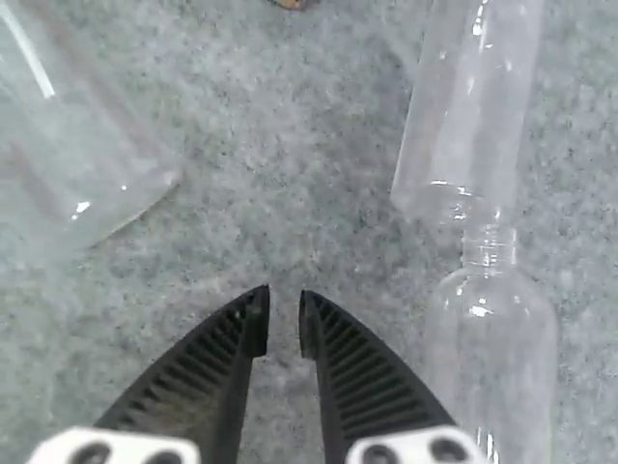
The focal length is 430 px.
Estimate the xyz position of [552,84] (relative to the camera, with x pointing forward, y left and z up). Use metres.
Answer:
(0.201, -0.108, 0.068)

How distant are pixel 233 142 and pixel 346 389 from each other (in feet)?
0.307

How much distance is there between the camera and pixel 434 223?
17.0cm

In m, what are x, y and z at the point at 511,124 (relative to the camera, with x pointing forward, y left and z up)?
(0.189, -0.084, 0.047)

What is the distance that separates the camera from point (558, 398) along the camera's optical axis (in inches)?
6.94

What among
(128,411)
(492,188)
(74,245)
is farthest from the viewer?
(492,188)

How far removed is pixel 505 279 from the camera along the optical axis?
6.96 inches

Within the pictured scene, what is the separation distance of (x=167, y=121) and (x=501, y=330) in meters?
0.147

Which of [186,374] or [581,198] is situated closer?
[186,374]

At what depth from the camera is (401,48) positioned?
177 mm

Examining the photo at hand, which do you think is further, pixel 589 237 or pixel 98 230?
pixel 589 237

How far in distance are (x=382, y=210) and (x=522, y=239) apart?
64 millimetres

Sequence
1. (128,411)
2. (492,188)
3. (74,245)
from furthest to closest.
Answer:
(492,188) → (74,245) → (128,411)

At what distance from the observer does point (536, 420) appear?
0.565 feet

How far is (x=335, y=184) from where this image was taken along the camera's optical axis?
16.0cm

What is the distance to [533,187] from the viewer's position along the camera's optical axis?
188 mm

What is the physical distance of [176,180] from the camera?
0.143 meters

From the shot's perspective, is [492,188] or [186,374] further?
[492,188]

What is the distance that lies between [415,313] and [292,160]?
2.85 inches

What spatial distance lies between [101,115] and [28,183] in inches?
1.18

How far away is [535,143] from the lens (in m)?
0.192

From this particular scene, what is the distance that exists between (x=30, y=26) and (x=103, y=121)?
0.037 meters

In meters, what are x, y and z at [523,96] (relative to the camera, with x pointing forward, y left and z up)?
(0.195, -0.092, 0.061)
